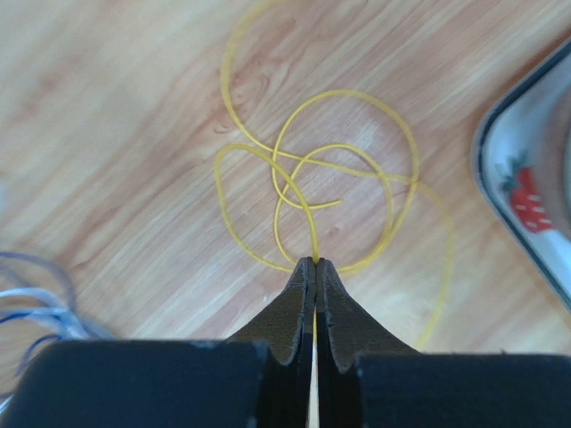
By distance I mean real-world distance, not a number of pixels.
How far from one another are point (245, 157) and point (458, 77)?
14.7 cm

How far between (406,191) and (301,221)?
73 millimetres

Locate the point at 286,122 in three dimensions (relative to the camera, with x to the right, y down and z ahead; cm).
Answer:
(0.1, -5.7, 25.0)

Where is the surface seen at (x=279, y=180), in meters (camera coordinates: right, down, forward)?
(-0.003, -0.021, 0.256)

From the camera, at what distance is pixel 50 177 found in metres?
0.252

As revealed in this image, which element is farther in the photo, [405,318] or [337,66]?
[405,318]

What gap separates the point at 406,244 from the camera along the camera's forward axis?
0.265 metres

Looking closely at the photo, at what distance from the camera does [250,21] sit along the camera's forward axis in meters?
0.242

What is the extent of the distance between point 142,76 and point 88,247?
112 mm

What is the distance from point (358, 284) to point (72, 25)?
235mm

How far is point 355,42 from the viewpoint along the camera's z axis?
245 millimetres

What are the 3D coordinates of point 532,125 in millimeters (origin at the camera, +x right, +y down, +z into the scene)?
(165, -59, 251)

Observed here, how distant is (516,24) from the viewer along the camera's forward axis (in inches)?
9.65

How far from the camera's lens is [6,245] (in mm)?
257

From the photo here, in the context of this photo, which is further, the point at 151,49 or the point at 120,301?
the point at 120,301

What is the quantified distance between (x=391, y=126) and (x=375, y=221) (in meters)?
0.063

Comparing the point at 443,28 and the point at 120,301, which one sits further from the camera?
the point at 120,301

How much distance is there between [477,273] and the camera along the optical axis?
270 millimetres

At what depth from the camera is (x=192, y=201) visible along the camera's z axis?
0.841 feet

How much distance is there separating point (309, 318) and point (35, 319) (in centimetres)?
24.4

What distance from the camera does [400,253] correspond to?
26.6 centimetres
